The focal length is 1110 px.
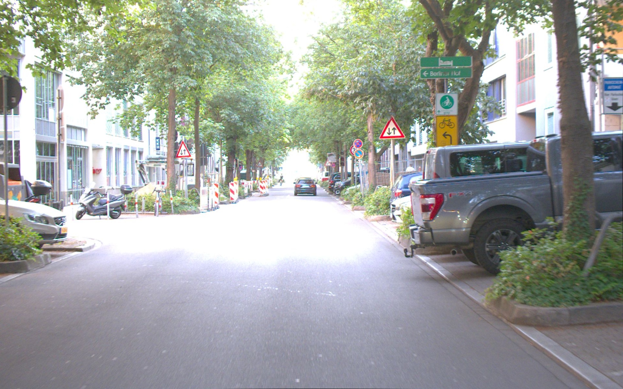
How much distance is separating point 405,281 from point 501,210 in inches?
70.2

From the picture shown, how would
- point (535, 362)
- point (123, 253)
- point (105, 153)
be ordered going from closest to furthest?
1. point (535, 362)
2. point (123, 253)
3. point (105, 153)

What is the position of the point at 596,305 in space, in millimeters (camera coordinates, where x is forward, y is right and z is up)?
(10978, 2836, -1129)

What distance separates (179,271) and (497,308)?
6.69 metres

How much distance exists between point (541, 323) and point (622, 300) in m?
0.97

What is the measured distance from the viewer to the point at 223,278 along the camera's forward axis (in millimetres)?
16287

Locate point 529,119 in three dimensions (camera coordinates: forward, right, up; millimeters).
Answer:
(45601, 9015, 2886)

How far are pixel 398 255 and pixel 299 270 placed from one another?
375 centimetres

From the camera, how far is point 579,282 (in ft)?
37.1

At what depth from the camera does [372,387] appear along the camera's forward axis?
8.07m

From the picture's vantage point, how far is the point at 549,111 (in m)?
40.8

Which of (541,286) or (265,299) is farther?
(265,299)

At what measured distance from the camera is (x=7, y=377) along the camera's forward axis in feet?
28.2

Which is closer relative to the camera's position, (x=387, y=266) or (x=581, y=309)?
(x=581, y=309)

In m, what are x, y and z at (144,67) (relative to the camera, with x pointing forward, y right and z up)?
(44.83, -6.65, 4.95)

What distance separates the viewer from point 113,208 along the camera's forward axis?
135 feet

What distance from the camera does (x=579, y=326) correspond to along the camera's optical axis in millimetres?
10688

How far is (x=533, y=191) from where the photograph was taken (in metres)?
15.9

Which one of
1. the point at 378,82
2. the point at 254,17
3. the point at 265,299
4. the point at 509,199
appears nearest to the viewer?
the point at 265,299

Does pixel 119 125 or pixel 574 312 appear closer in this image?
pixel 574 312

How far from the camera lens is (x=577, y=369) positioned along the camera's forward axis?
880 centimetres

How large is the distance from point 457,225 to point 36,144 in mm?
33989

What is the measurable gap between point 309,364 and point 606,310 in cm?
336
